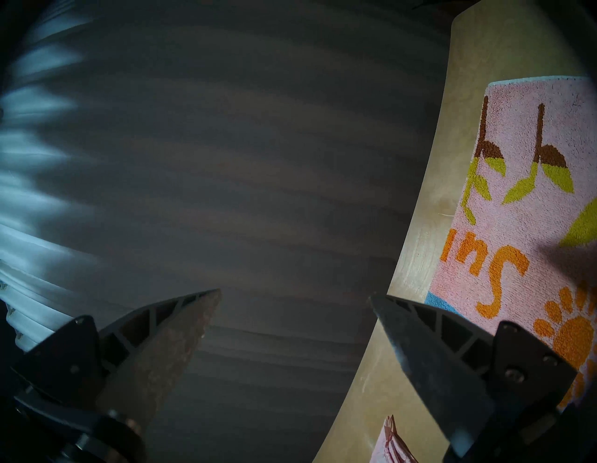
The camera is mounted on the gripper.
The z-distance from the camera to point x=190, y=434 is 49 inches.
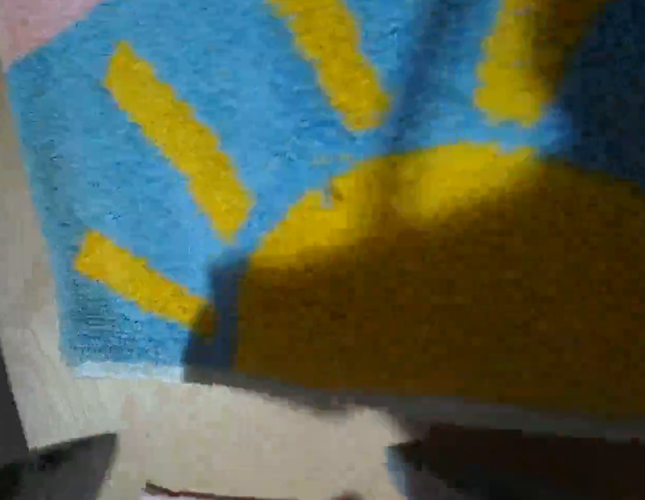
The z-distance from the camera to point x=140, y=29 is 5 inches.
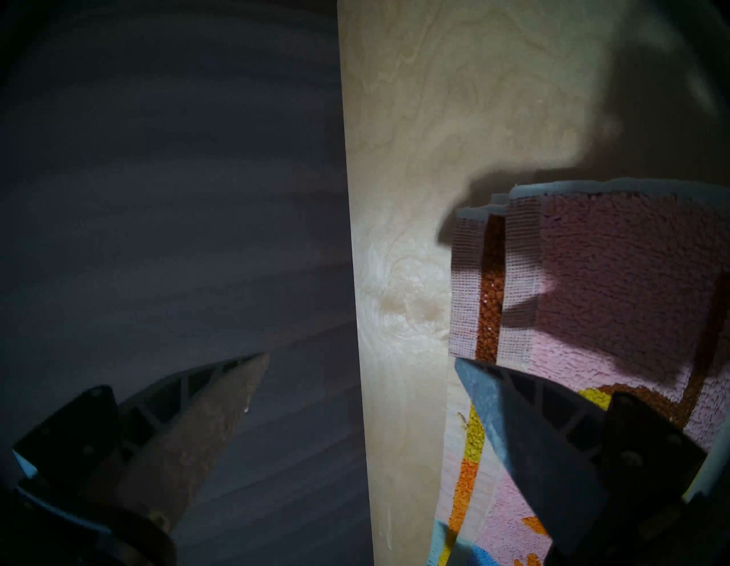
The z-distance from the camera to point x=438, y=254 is 8 inches.
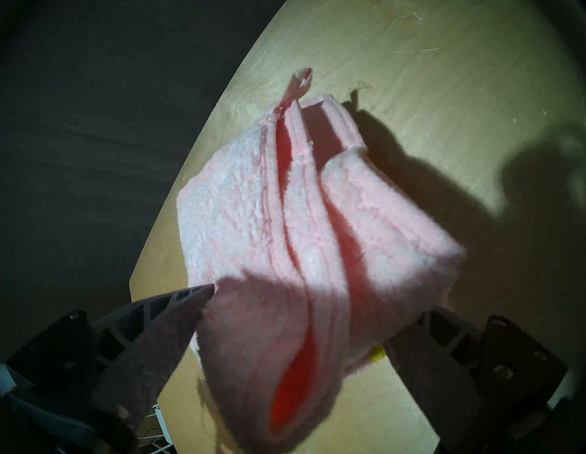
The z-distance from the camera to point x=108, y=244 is 49 inches.
